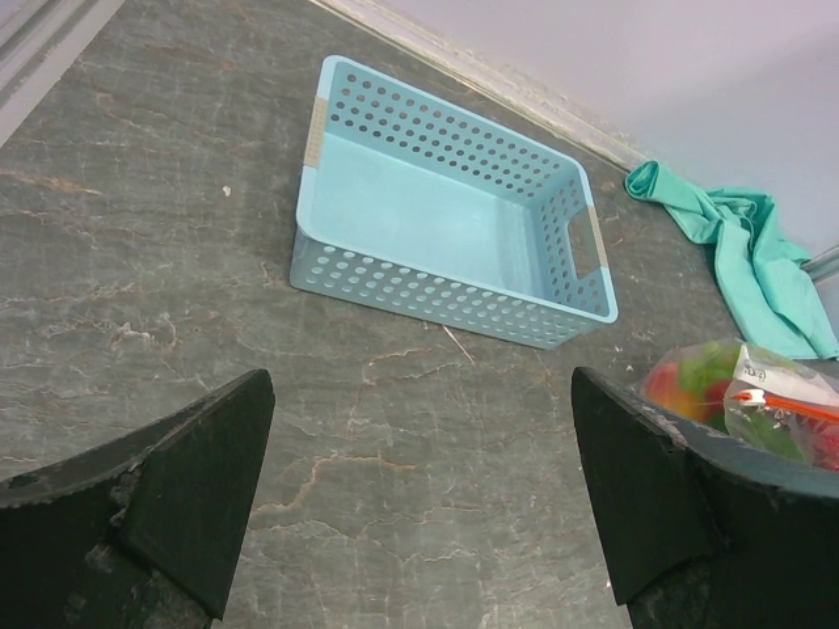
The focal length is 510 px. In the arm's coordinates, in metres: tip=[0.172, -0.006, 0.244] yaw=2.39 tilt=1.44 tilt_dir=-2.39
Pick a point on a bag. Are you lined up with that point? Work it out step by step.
Bag: at (749, 400)
Spot straight below the gripper: (252, 513)
Offset right in the image ~ 0.313 m
Offset up in the image ~ 0.076 m
Image right, in the arm's axes = (cos(yaw), sin(yaw)) = (cos(2.39), sin(2.39)) = (-0.731, 0.683)
Image up, in the arm's axes = (-sin(yaw), cos(yaw)) = (-0.683, -0.731)
Move = offset right * image right + offset up * image up = 0.313 * (-0.731, 0.683) + 0.076 * (-0.683, -0.731) = (-0.281, 0.158) m
New position = tip + move = (0.172, -0.006) + (-0.281, 0.158) = (-0.109, 0.152) m
Distance to move = sqrt((-0.281)**2 + 0.158**2) = 0.322 m
Lined up (within 0.02 m)? 0.322 >= 0.02, so no
